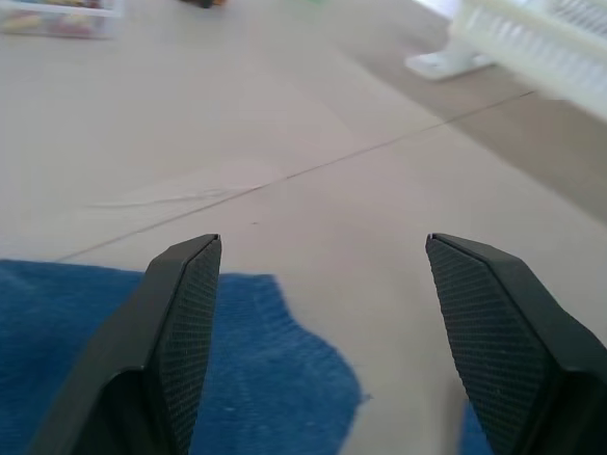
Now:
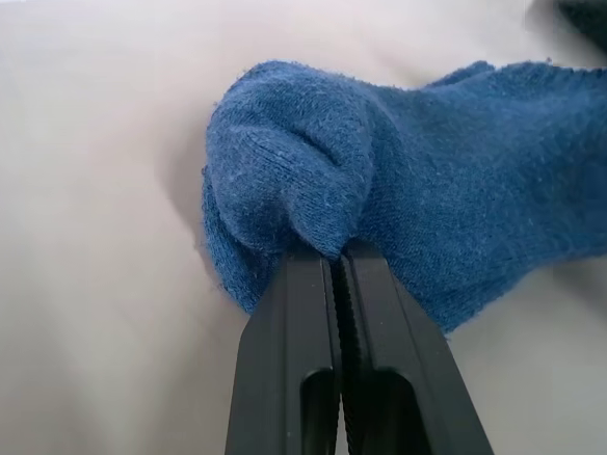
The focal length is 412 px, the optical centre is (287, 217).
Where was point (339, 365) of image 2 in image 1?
on the gripper
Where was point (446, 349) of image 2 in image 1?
on the gripper
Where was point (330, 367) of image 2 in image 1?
on the gripper
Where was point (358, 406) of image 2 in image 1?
on the gripper
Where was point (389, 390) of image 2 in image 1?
on the gripper
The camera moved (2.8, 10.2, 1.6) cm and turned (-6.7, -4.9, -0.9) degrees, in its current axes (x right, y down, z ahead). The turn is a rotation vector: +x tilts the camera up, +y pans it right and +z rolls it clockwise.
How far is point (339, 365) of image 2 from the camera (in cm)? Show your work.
Match in image 1: it moves with the camera, so can't triangulate
Depth ≈ 6.2 cm
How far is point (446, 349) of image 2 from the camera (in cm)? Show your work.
Match in image 1: it moves with the camera, so can't triangulate
Depth ≈ 6.4 cm
